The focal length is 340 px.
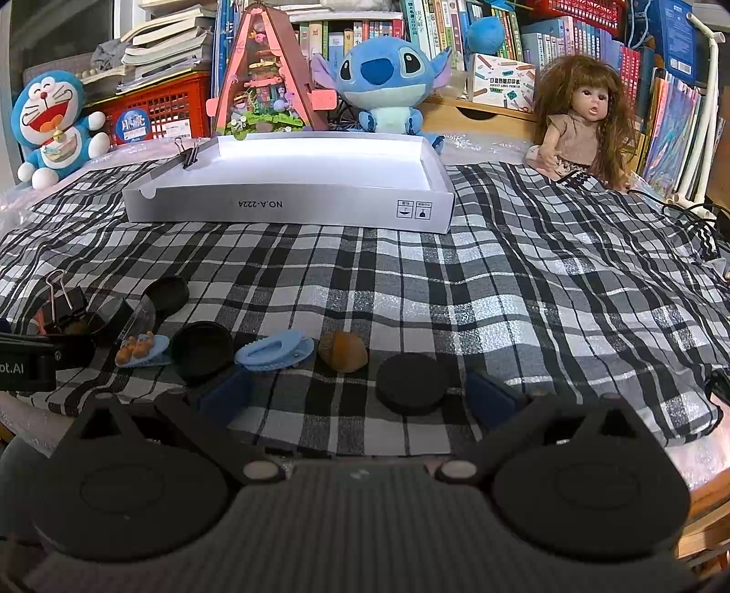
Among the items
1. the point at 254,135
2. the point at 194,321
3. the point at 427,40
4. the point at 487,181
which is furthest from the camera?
the point at 427,40

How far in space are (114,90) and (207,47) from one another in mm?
235

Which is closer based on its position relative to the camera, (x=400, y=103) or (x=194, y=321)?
(x=194, y=321)

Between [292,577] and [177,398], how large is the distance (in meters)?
0.062

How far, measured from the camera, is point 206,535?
37 millimetres

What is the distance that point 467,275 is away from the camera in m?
0.222

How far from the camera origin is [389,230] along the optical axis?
267mm

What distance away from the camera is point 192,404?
81mm

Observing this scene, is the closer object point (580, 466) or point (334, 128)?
point (580, 466)

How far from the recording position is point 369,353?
0.554ft

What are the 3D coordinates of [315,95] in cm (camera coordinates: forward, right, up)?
(46.6, -7.1, 30.4)

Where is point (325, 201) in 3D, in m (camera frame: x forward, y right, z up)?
(0.254, -0.026, 0.068)

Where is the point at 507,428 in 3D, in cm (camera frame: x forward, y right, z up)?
(6.9, 3.4, -3.2)

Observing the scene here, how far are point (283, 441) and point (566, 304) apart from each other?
19.2cm

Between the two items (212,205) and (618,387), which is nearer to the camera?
(618,387)

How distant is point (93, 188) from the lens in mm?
368

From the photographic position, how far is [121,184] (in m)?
0.348

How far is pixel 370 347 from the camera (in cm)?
17.2

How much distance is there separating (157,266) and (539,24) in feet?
2.491

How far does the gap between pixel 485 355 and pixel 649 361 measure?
4.55 inches

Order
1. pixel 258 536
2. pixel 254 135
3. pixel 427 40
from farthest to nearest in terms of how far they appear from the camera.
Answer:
pixel 427 40
pixel 254 135
pixel 258 536

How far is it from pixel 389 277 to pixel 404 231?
6.7 centimetres

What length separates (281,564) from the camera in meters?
0.034
